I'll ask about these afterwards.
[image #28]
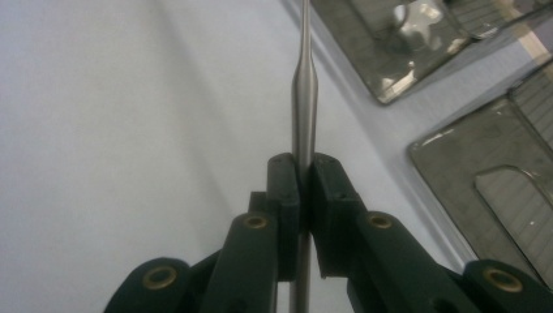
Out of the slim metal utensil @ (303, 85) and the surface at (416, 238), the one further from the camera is the surface at (416, 238).
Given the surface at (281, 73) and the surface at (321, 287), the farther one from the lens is the surface at (281, 73).
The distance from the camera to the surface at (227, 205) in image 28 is 15.6 centimetres.
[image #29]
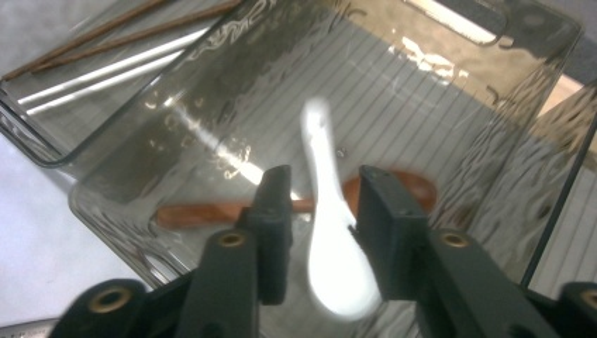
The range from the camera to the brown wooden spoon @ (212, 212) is 20.2 centimetres.
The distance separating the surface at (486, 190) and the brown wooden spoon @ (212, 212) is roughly 16.0 centimetres.
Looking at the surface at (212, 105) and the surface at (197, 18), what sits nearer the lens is the surface at (212, 105).
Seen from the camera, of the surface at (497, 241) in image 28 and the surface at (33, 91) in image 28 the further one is the surface at (497, 241) in image 28.
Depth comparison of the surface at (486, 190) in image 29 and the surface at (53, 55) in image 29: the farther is the surface at (53, 55) in image 29.
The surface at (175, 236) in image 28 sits 14.3 centimetres from the camera.
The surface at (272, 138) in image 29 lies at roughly 23.1 centimetres from the camera.
